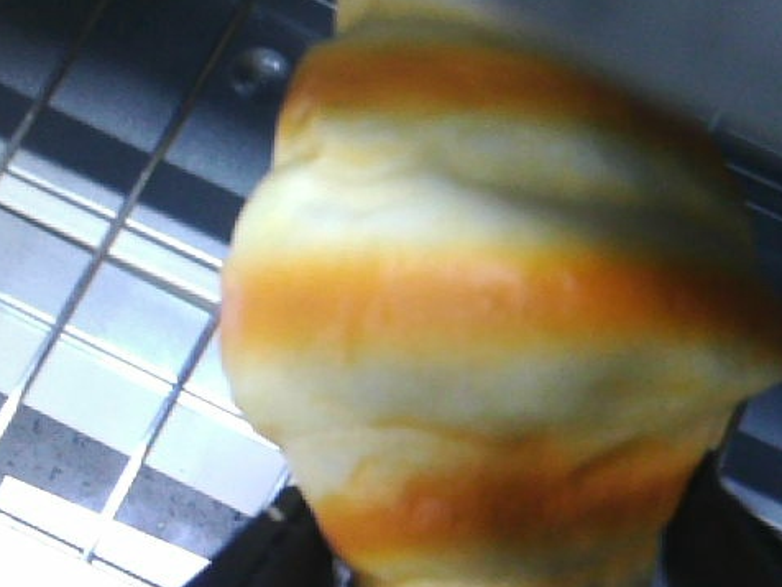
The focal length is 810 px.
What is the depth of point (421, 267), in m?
0.090
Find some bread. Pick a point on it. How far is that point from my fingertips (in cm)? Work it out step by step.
Where the fingertips would meet: pixel (500, 540), depth ~ 11.7 cm
Bread: pixel (501, 316), depth ~ 8.8 cm
Forward = object depth - fingertip depth = 8.8 - 11.7 = -2.9 cm
Right of the fingertips ~ -0.1 cm
Down from the fingertips ~ -3.2 cm
Straight-line distance = sqrt(forward**2 + right**2 + down**2) = sqrt((-2.9)**2 + (-0.1)**2 + (-3.2)**2) = 4.3 cm
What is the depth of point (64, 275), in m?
0.175
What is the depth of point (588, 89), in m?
0.098
